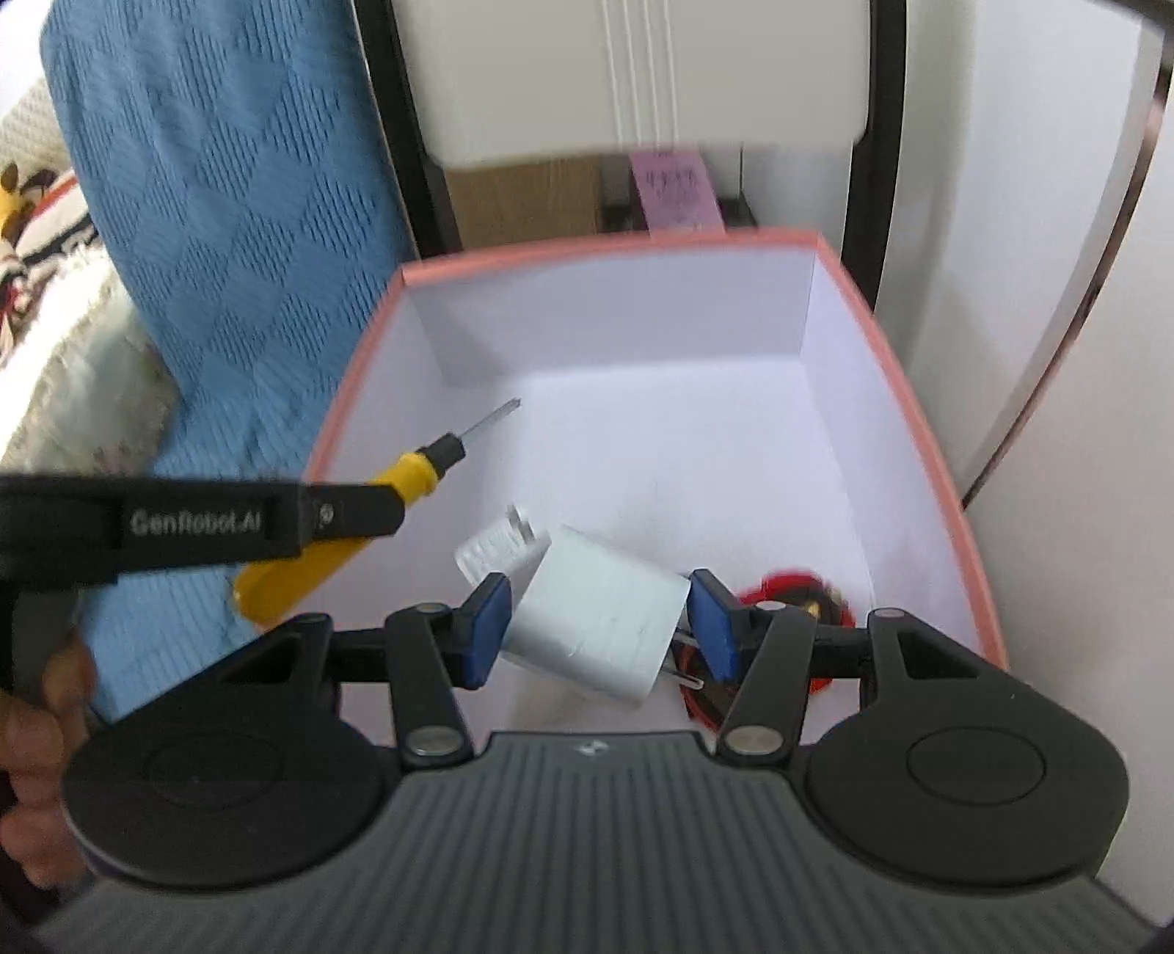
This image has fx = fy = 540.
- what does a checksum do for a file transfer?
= It lets the receiver check whether the data got corrupted or changed along the way.
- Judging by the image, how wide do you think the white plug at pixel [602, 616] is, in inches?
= 1.5
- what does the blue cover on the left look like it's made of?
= It looks like a textured, quilted fabric.
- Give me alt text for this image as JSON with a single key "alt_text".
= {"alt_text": "Gripper view of a white bin with a pink rim, with a white block-shaped object between blue fingertips and a yellow-handled screwdriver held by a second gripper at left."}
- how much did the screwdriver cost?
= Can't tell from the photo.
